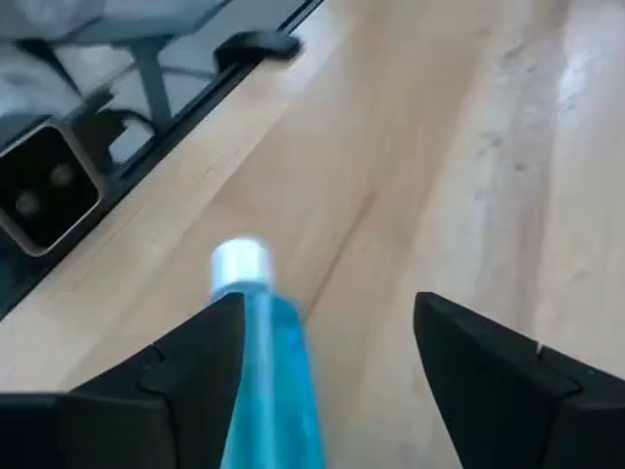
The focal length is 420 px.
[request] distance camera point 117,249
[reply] 7.1 in
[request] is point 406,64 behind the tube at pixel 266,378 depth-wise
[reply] Yes
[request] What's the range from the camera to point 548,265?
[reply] 6.3 in
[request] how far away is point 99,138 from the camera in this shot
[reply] 7.4 in
